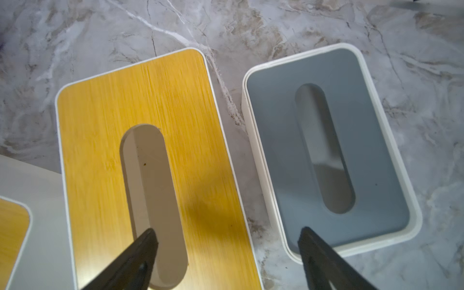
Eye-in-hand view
### Tell me the along-axis distance from the gripper's tips to the grey box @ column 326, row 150.
The grey box: 7.2 centimeters.

### Is the gripper's aim off the grey box by no more than 4 centimeters? Write 1 for yes and 0 for no.
0

